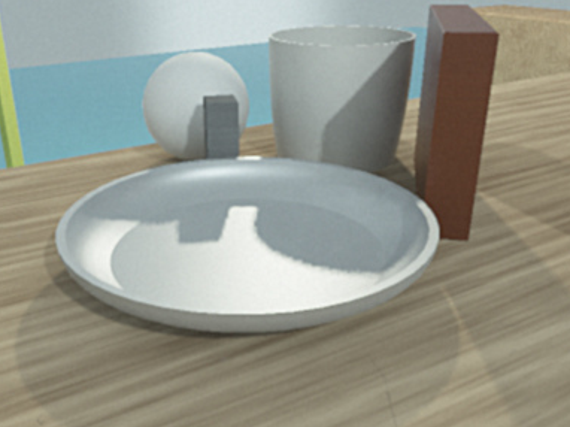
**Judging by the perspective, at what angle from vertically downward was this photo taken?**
67°

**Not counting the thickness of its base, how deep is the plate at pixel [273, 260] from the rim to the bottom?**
1.8 cm

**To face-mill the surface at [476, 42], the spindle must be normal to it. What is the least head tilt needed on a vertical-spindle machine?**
89°

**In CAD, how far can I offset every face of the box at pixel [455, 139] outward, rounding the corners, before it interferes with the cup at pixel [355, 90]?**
0.6 cm

